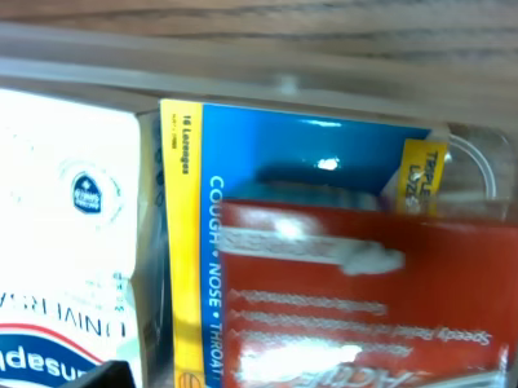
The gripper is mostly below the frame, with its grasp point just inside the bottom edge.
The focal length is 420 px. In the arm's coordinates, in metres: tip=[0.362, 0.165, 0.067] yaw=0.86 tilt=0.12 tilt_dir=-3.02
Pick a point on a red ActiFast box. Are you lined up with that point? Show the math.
Red ActiFast box: pixel (379, 298)
Going straight down, the gripper lands at: (322, 353)
Error right in the picture: about 0.013 m
Error up in the picture: about 0.015 m
Picture right, in the arm's axes = (cos(yaw), sin(yaw)) = (cos(0.86), sin(0.86)) = (0.652, 0.758)
Picture up, in the arm's axes = (-sin(yaw), cos(yaw)) = (-0.758, 0.652)
Move = error right * picture right + error up * picture up = 0.013 * (0.652, 0.758) + 0.015 * (-0.758, 0.652) = (-0.003, 0.020) m
New position = tip + move = (0.362, 0.165) + (-0.003, 0.020) = (0.359, 0.185) m
Distance to move = sqrt((-0.003)^2 + 0.020^2) = 0.02022 m
Lined up (within 0.02 m)? 0.02022 >= 0.02, so no
